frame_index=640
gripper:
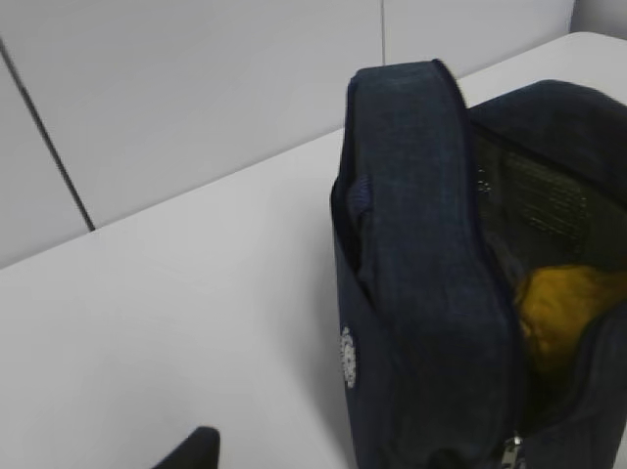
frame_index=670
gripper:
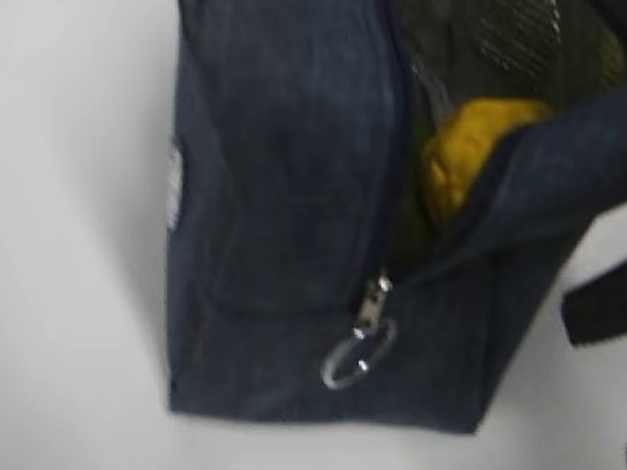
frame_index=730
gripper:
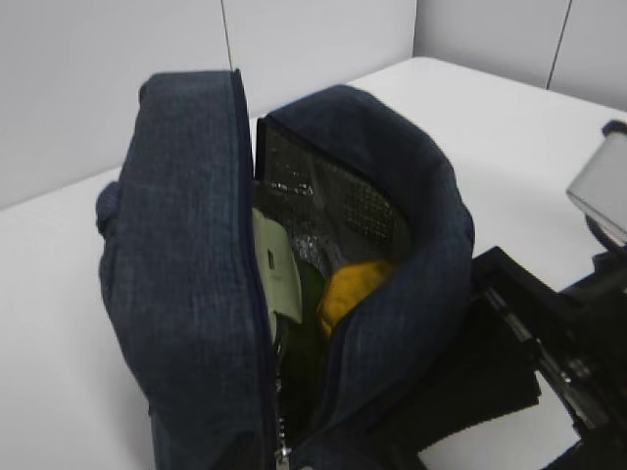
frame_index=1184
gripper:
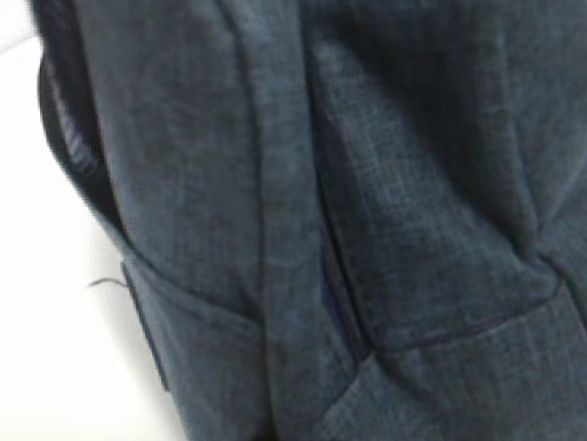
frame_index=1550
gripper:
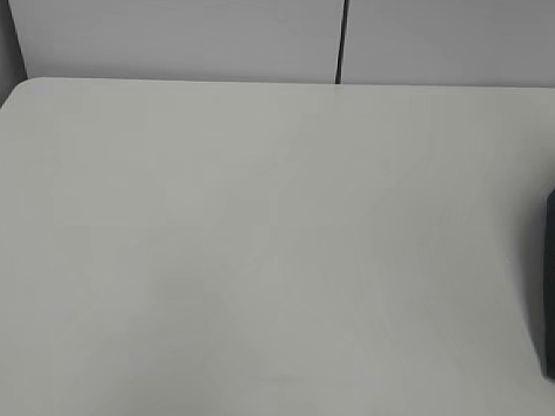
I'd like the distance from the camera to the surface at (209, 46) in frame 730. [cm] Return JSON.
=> {"value_cm": 52.8}
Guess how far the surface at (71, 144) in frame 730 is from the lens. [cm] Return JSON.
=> {"value_cm": 47.1}
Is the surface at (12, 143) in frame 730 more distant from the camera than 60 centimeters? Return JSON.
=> {"value": false}
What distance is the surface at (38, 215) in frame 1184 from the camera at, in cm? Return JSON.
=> {"value_cm": 31.9}
